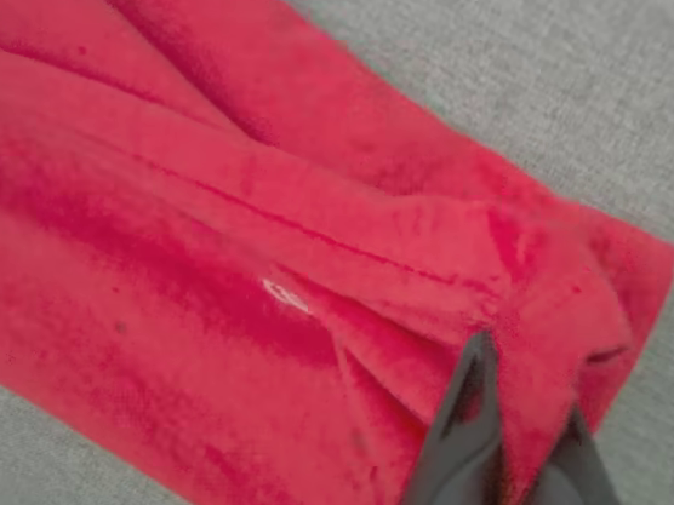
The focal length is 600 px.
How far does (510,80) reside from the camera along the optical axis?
0.15 meters

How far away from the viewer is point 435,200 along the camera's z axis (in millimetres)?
142

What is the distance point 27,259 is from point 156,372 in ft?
0.16

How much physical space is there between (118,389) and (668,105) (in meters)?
0.17

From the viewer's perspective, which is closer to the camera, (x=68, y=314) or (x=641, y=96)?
(x=641, y=96)

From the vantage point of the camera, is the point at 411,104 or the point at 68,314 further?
the point at 68,314

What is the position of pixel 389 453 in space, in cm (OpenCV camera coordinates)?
(1.3, 5.1, 15.1)

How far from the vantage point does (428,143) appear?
0.16m

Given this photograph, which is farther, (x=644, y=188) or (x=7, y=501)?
(x=7, y=501)

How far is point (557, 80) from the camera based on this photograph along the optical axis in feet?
0.49

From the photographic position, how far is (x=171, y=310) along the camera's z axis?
17.5 centimetres

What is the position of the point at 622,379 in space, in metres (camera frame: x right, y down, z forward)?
(0.069, 0.031, 0.134)

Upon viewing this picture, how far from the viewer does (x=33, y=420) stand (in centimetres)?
19.5

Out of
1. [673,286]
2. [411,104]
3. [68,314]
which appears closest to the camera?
[673,286]

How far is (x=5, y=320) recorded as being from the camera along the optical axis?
0.633 ft

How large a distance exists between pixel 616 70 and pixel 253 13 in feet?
0.32

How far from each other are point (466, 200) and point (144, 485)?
0.12 metres

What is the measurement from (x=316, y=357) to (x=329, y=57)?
7.9cm

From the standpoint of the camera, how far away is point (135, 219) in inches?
6.98

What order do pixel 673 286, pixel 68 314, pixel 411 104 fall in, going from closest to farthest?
pixel 673 286
pixel 411 104
pixel 68 314

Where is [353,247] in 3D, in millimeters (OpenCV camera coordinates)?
(4, -1, 152)

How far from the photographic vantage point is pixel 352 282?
0.15 meters

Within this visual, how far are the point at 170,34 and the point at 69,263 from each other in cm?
6.8
